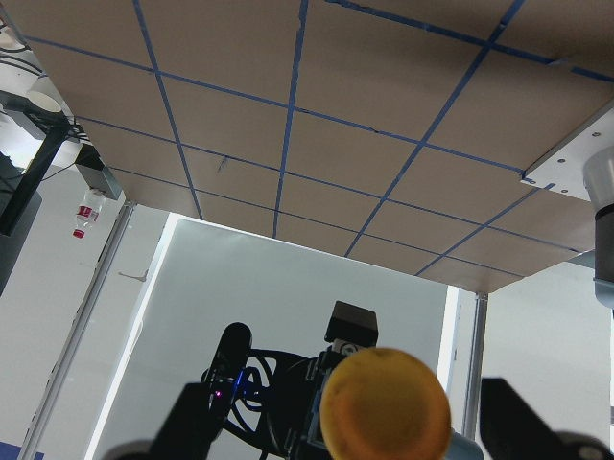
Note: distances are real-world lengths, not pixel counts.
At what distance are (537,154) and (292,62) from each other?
430 mm

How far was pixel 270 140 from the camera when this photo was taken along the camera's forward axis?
34.73 inches

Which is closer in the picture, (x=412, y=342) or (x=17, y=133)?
(x=17, y=133)

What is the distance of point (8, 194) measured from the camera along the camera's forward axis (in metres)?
1.121

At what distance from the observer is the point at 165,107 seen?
2.819 ft

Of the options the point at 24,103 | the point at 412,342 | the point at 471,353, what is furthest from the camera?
the point at 412,342

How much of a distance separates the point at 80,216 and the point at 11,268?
0.233 metres

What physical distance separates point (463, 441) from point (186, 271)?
2.099 m

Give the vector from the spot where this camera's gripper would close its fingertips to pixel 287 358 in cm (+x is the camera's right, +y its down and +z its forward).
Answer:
(-2.8, 3.0, 14.4)

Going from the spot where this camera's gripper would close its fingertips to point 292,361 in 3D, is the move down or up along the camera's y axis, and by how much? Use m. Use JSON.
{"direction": "down", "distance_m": 0.031}

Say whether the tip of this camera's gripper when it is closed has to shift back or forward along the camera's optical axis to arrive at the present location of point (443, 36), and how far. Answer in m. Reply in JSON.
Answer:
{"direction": "forward", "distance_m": 0.400}

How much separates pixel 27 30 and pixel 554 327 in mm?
2557

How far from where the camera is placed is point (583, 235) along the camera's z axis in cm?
95.2

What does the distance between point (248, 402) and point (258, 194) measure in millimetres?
828

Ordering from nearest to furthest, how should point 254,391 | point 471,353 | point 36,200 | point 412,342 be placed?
point 254,391 < point 36,200 < point 471,353 < point 412,342

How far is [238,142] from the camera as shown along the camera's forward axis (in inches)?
36.17

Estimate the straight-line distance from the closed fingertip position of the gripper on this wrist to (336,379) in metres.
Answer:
0.028

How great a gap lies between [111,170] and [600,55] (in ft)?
3.701

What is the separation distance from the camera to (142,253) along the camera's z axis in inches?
92.77

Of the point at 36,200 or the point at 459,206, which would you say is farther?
the point at 36,200

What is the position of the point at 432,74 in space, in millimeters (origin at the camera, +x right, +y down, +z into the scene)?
(168, -215, 624)

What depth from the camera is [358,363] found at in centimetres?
13.6

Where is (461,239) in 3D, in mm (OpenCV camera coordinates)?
(373, 30, 1110)

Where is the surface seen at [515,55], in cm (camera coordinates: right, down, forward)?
(25.8, -21.9, 56.2)

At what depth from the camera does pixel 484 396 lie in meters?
0.141

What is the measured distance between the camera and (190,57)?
70.5 cm
